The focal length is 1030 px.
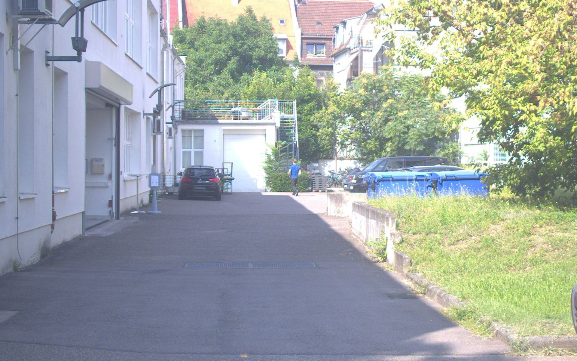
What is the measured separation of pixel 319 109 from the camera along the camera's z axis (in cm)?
6955

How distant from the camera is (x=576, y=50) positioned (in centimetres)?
1408

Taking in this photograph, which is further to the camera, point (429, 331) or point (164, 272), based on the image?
point (164, 272)

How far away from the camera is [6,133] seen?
14294mm

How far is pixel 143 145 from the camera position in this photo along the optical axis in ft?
113

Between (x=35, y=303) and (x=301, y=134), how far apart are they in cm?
5591

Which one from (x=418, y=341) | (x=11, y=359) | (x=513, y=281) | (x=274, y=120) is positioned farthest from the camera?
(x=274, y=120)

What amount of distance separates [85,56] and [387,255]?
319 inches

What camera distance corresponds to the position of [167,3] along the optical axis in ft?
135

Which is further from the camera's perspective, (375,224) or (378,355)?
(375,224)

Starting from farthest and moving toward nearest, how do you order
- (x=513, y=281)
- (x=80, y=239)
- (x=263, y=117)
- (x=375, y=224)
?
(x=263, y=117) → (x=80, y=239) → (x=375, y=224) → (x=513, y=281)

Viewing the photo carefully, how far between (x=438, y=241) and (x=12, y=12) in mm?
7065

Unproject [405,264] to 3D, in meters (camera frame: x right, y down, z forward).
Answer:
(1.79, 1.32, 15.50)

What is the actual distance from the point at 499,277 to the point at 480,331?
3038mm

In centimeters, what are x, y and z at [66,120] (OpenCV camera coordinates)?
(-431, -110, 2017)

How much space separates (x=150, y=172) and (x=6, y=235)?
2071cm

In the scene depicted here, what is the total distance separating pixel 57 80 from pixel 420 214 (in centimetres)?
654

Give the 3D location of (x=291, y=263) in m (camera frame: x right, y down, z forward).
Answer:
(0.08, 1.41, 16.94)

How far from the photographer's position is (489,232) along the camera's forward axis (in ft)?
51.5

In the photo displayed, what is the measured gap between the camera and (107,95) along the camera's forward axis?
81.1 ft

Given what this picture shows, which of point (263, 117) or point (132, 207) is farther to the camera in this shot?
point (263, 117)

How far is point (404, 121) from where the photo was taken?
6311 cm

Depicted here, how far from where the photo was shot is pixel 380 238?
1702 centimetres
